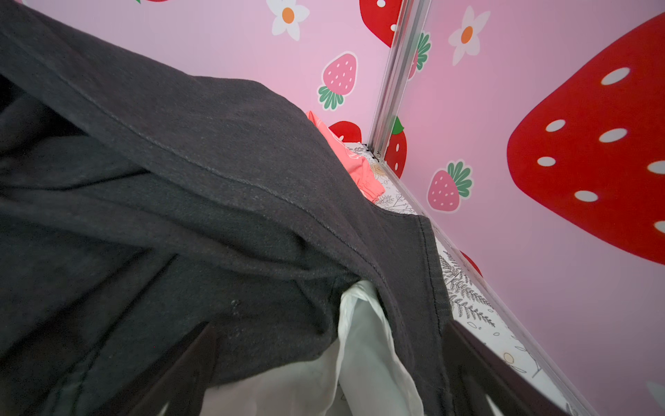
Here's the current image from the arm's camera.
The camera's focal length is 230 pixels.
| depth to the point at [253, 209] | 10.5 centimeters |
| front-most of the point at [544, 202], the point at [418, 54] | The point at [544, 202] |
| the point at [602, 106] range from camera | 20.0 centimeters |
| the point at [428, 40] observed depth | 38.3 centimeters |
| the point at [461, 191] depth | 34.2 centimeters |
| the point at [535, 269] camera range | 25.9 centimeters |
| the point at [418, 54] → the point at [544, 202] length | 30.1 centimeters |
